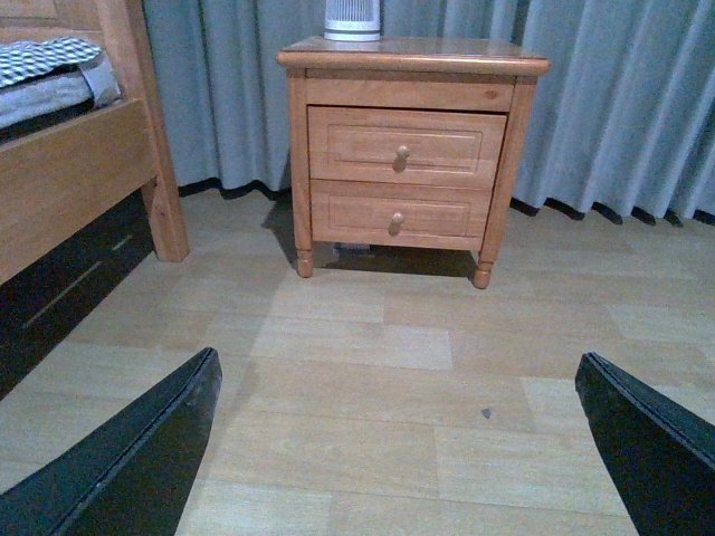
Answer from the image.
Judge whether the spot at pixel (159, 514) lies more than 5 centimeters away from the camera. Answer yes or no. yes
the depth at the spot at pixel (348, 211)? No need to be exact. about 91 centimeters
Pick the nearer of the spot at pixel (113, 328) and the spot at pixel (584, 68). the spot at pixel (113, 328)
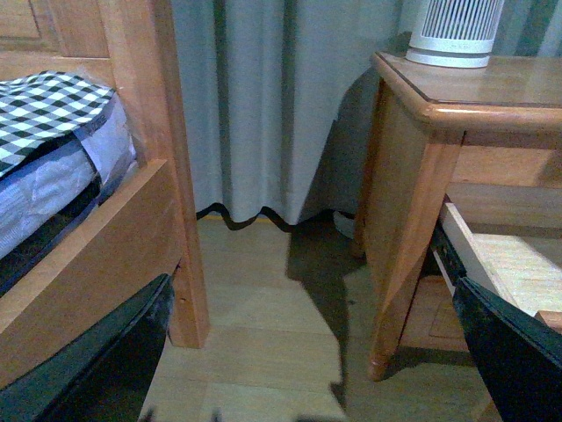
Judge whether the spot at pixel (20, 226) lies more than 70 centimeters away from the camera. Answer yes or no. no
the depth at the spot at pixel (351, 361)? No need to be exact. about 65 centimeters
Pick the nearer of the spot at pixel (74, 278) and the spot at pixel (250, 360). the spot at pixel (74, 278)
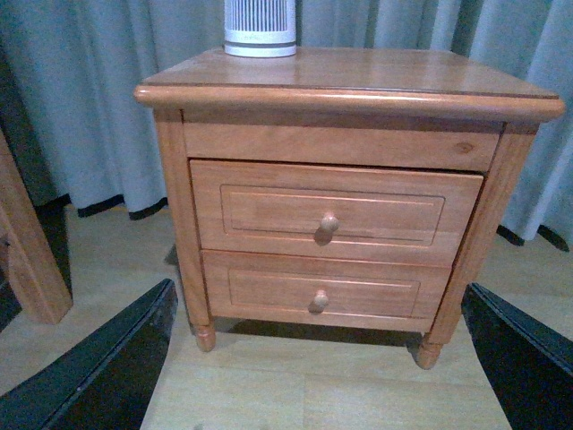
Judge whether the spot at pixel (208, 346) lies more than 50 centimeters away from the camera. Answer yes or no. yes
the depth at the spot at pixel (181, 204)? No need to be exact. about 47 centimeters
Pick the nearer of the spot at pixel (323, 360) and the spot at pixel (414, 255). the spot at pixel (414, 255)
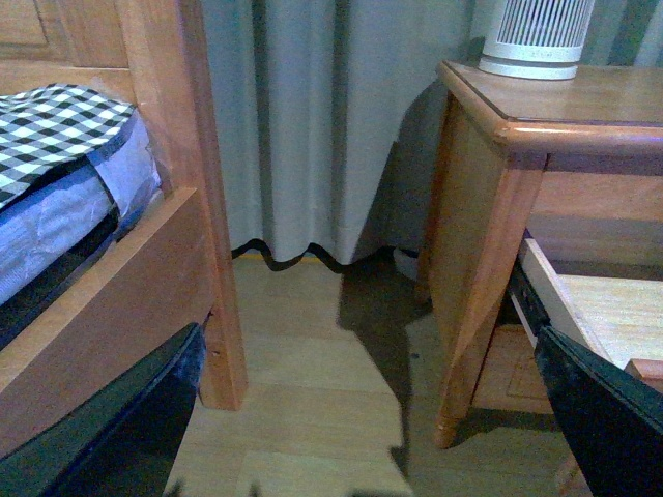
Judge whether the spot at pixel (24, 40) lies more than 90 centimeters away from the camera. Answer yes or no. no
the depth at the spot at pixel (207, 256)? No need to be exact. about 50 centimeters
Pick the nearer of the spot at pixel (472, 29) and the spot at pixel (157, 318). the spot at pixel (157, 318)
